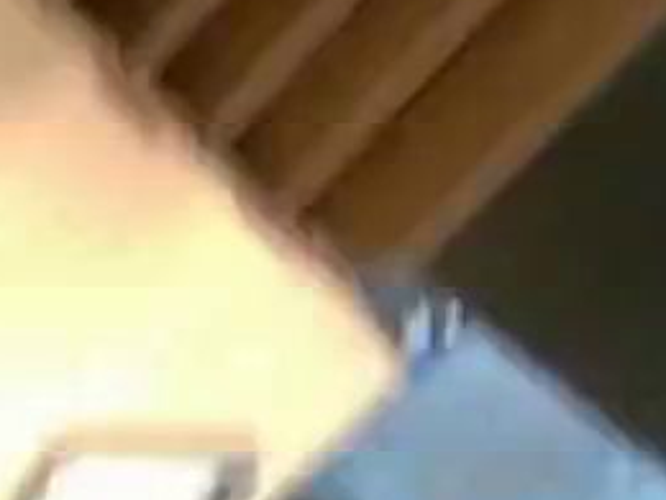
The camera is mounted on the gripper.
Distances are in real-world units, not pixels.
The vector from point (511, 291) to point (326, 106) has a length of 10 cm.
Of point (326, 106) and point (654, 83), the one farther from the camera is point (654, 83).
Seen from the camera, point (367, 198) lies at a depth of 32 cm.
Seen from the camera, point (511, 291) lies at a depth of 36 cm.
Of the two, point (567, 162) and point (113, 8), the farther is point (567, 162).
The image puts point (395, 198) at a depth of 32 cm.
